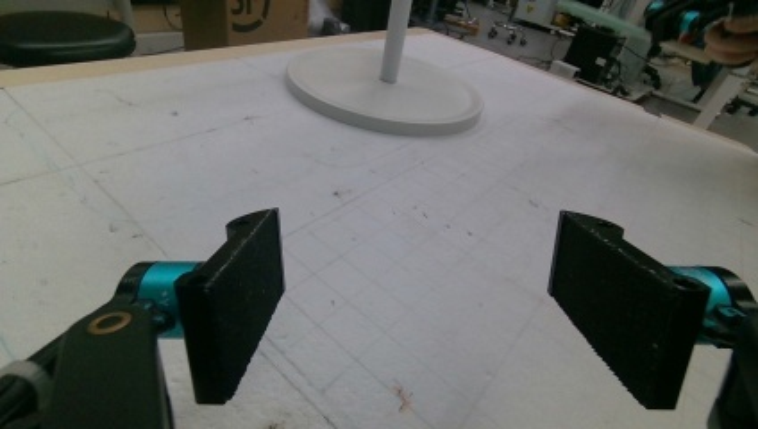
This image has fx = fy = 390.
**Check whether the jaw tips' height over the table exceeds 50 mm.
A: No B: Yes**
B

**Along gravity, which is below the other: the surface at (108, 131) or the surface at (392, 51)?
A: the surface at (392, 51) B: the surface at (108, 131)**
B

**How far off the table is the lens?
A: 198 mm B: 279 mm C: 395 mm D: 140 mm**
D

